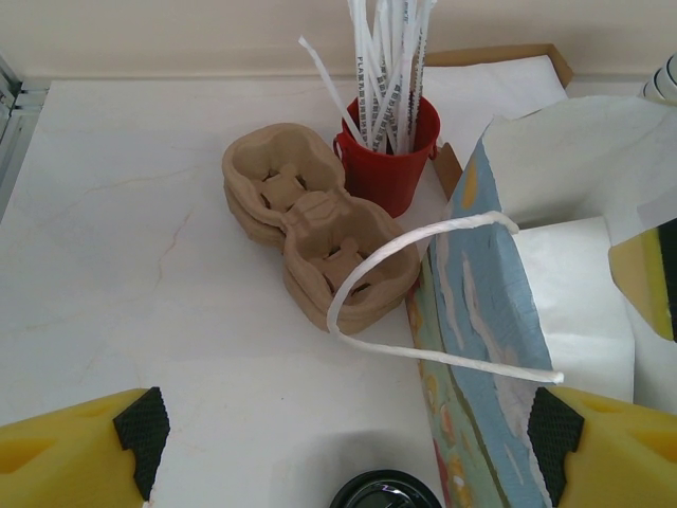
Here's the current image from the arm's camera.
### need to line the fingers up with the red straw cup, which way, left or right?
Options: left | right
right

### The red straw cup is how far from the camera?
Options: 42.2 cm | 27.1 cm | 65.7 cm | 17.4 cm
42.2 cm

